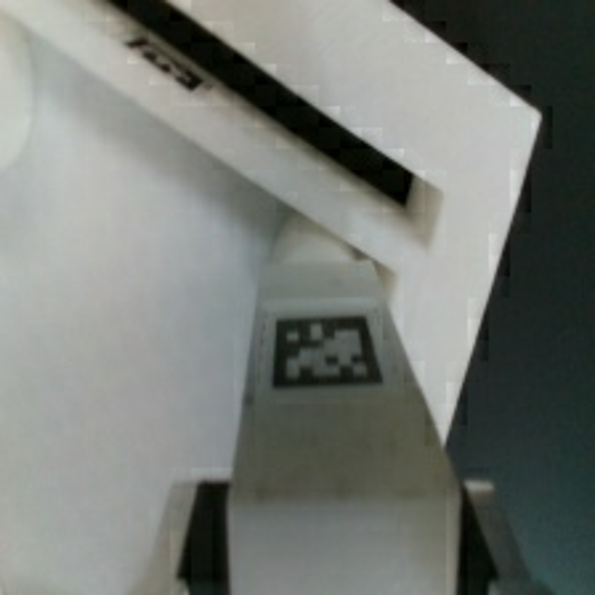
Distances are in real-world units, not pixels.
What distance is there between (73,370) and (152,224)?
45 millimetres

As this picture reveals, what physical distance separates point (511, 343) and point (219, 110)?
0.115 metres

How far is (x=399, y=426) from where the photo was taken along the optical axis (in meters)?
0.069

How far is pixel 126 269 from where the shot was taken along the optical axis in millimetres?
147

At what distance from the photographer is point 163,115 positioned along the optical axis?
112mm

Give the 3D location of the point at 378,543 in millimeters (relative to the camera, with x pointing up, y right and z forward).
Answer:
(-21, 11, 62)

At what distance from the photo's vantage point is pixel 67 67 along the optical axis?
13.4cm

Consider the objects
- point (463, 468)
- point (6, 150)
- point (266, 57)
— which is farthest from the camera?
point (463, 468)

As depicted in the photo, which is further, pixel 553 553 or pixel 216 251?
pixel 553 553

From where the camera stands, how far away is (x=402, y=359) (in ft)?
0.264

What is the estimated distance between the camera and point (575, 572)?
0.174 meters

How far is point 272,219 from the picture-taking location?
144mm

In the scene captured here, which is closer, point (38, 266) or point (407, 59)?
point (407, 59)

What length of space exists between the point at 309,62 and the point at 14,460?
141mm

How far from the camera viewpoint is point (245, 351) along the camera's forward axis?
0.501 ft

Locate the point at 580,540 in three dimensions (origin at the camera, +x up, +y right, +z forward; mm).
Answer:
(-57, 114, 172)

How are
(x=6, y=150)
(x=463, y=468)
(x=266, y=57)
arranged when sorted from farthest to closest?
(x=463, y=468) > (x=6, y=150) > (x=266, y=57)

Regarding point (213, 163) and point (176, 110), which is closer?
point (176, 110)

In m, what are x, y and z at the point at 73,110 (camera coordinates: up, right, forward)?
(0.033, -0.074, 0.137)

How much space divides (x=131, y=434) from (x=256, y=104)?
8.4cm

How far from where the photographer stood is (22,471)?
16.1 centimetres

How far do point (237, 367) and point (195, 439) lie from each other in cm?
2.4

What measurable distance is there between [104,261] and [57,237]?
1.6 centimetres
